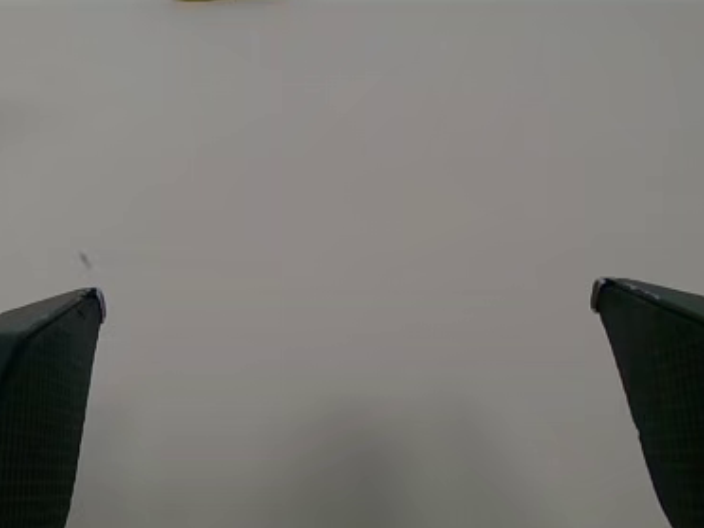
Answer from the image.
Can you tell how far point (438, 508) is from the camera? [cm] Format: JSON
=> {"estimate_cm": 15.1}
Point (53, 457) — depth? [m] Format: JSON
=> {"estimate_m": 0.081}
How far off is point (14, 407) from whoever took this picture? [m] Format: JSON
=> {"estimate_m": 0.069}
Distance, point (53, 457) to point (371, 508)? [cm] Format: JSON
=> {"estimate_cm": 8.3}
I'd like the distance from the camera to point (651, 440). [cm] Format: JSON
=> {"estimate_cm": 9.6}
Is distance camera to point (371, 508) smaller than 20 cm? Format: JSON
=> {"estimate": true}
